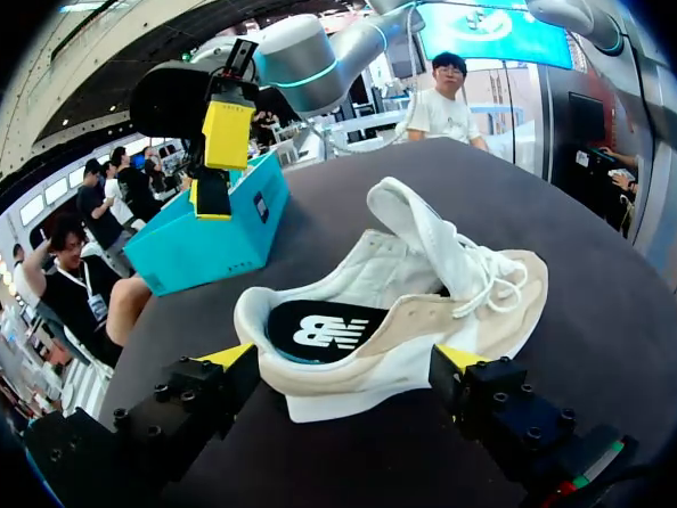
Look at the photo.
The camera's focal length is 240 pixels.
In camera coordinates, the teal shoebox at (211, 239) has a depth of 36 cm.
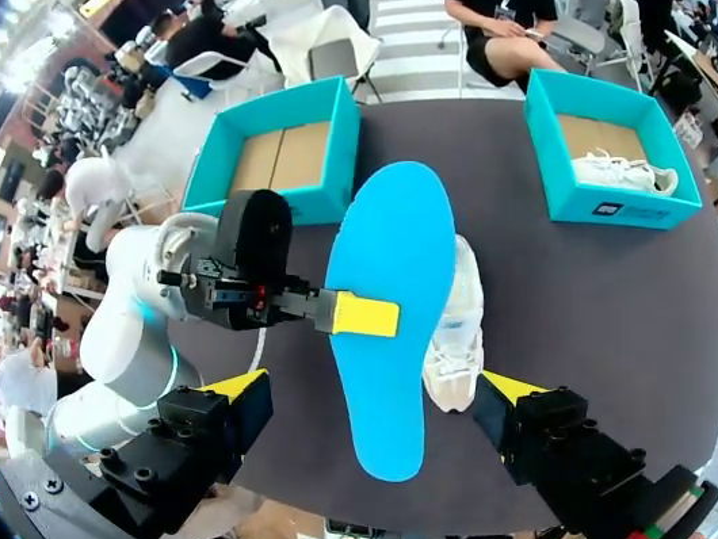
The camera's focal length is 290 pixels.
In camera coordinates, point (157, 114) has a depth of 278 cm.
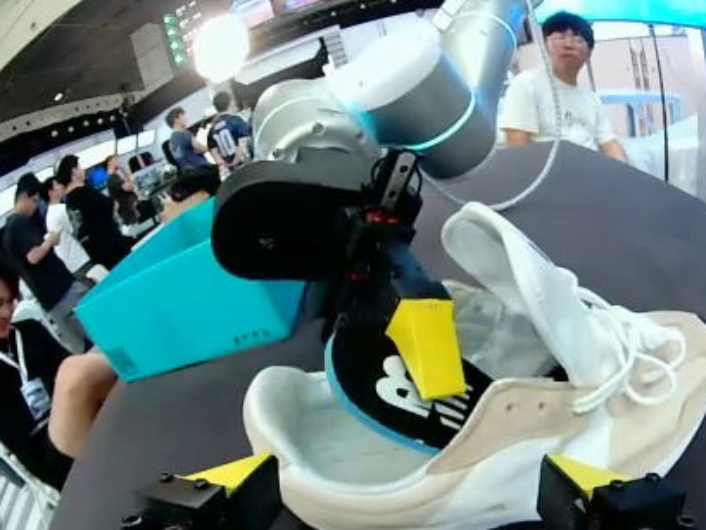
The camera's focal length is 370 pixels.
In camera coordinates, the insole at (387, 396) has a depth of 13 cm.
